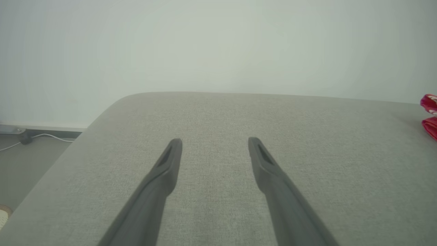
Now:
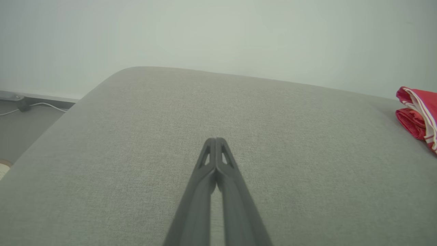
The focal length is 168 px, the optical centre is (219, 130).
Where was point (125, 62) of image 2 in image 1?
[125, 88]
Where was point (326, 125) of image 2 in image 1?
[351, 148]
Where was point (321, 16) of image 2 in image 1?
[325, 24]
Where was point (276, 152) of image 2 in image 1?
[302, 192]
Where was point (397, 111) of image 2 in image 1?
[424, 121]
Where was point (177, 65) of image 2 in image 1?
[178, 87]
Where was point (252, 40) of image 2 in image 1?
[254, 55]
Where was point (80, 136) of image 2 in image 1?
[74, 191]
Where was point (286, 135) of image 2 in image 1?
[310, 167]
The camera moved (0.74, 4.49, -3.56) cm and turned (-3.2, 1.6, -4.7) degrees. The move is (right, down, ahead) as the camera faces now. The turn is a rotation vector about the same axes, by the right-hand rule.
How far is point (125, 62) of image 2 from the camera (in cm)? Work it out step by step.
In image 1: (125, 88)
Lens distortion: small
Corrected for the turn = (125, 88) rotated by (3.2, -1.6, 4.7) degrees = (121, 69)
Disparity in y = 69 - 62 = 7 px, too small to triangulate
Depth ≈ 70.3 cm
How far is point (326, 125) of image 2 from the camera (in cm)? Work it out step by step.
In image 1: (351, 148)
Lens distortion: small
Corrected for the turn = (351, 148) rotated by (3.2, -1.6, 4.7) degrees = (341, 149)
Disparity in y = 149 - 125 = 24 px
Pixels from centre = 149 - 130 = 19 px
Depth = (focal length · move down - pixels from centre · move ahead) / disparity = (168 · 4.49 - 19 · (-3.56)) / 24 = (754.32 - (-67.64)) / 24 = 821.96 / 24 = 34.2 cm
